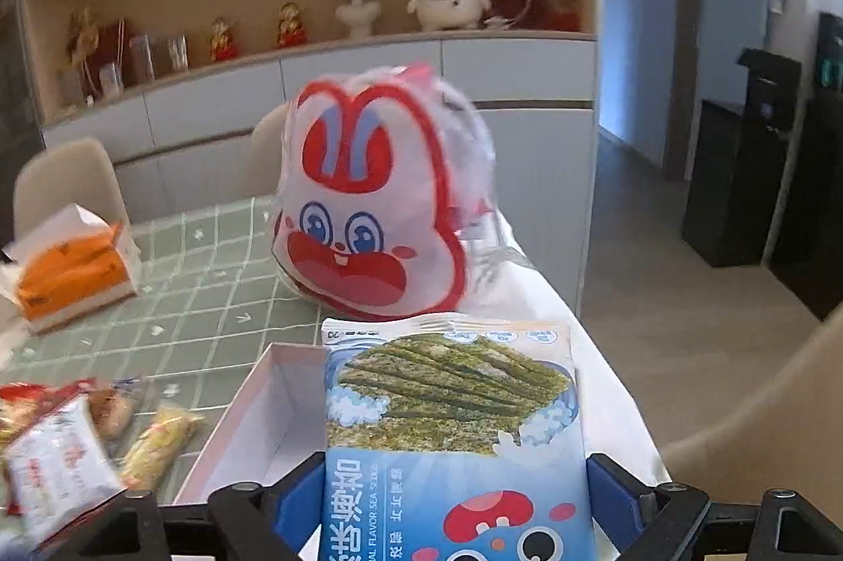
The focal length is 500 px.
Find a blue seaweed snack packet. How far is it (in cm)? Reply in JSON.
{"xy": [458, 490], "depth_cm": 12.0}
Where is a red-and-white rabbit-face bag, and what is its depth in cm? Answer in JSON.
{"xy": [387, 157], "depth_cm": 34.3}
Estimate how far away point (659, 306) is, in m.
1.824
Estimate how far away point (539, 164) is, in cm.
135.8
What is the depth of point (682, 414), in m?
1.400
